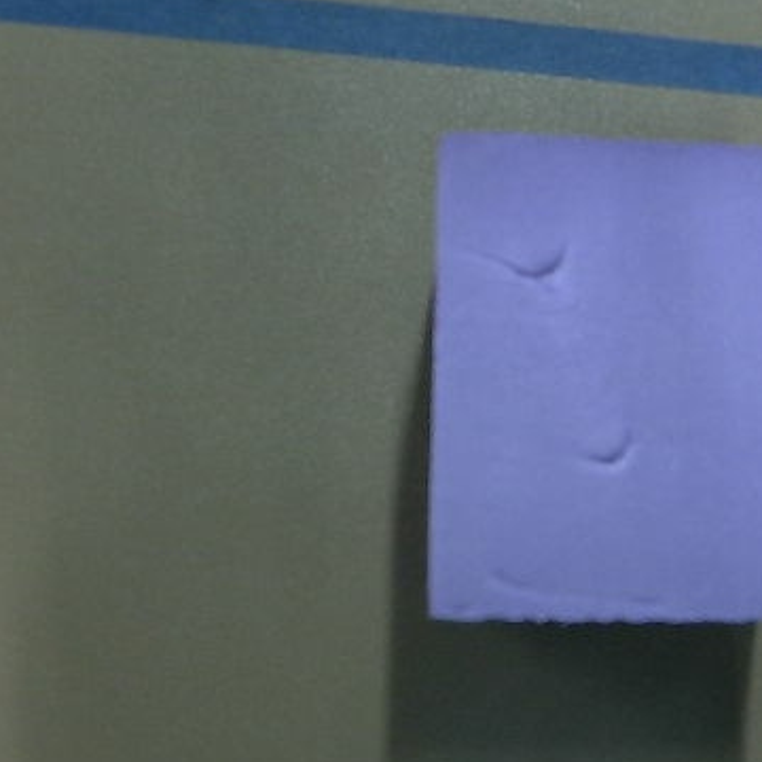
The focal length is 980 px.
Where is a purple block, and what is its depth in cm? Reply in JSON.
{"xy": [674, 398], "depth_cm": 12.2}
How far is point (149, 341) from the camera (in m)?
0.175
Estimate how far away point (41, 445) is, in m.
0.172
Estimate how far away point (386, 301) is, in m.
0.180
